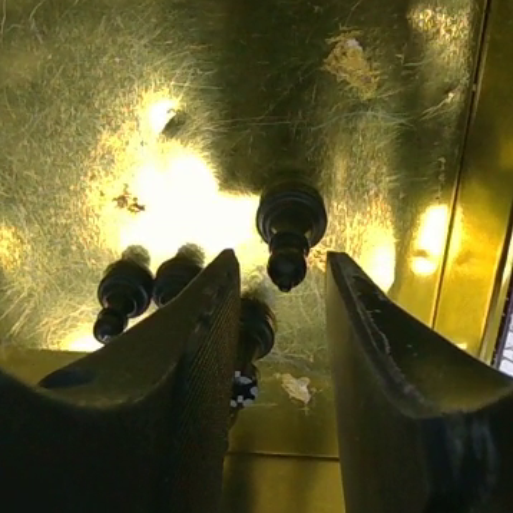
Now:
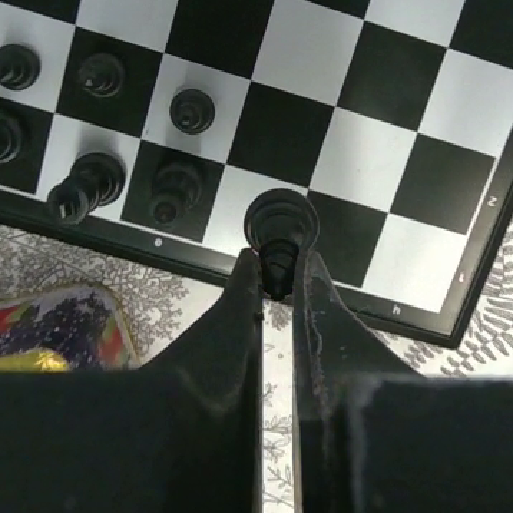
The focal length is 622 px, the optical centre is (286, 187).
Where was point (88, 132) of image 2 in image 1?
out of view
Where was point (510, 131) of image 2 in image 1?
out of view
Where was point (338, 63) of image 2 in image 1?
out of view
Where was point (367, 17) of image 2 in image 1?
out of view
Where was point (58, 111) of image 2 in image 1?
out of view
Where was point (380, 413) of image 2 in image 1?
on the gripper
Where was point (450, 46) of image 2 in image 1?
out of view
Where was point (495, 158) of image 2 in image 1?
out of view
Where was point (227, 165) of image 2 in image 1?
out of view
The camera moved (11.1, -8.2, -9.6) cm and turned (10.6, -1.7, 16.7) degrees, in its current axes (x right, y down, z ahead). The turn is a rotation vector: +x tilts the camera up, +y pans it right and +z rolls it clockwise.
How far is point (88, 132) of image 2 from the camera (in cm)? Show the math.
In image 1: out of view, so can't triangulate
Depth by eye ~ 22.2 cm
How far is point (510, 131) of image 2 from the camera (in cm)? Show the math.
In image 1: out of view, so can't triangulate
Depth by eye ~ 22.8 cm
